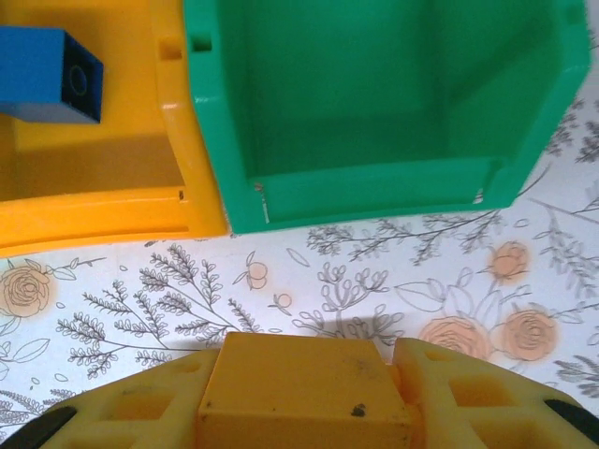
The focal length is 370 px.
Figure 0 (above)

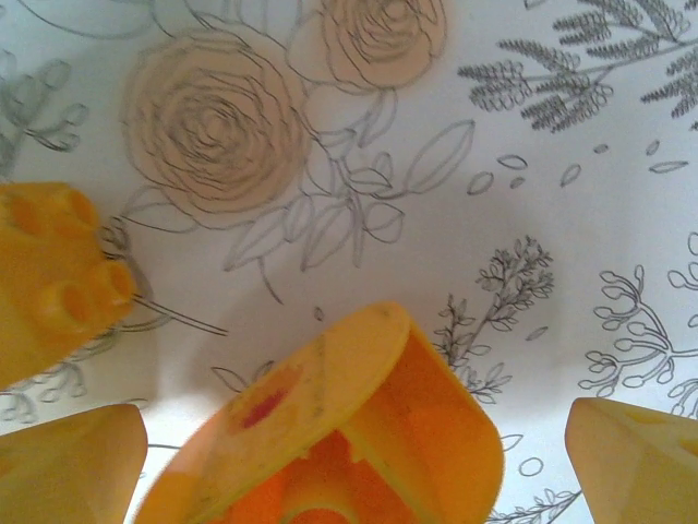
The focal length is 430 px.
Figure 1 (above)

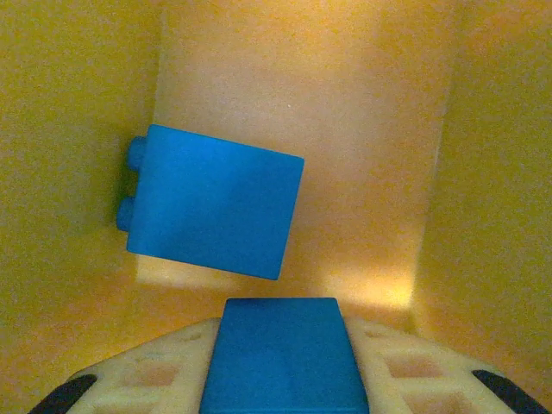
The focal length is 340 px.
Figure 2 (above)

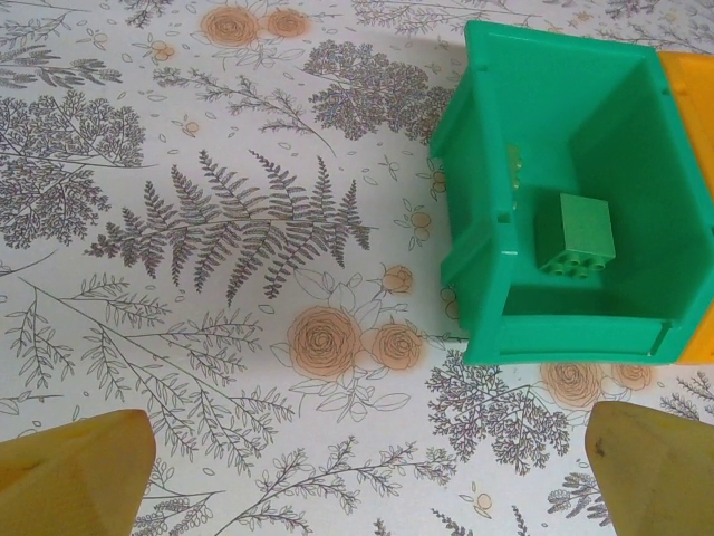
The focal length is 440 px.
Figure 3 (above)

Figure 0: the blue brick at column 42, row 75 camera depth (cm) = 15
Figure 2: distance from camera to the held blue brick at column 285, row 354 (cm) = 7
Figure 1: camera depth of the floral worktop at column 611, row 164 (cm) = 10
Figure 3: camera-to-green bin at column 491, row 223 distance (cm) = 19
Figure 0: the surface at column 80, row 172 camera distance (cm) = 18
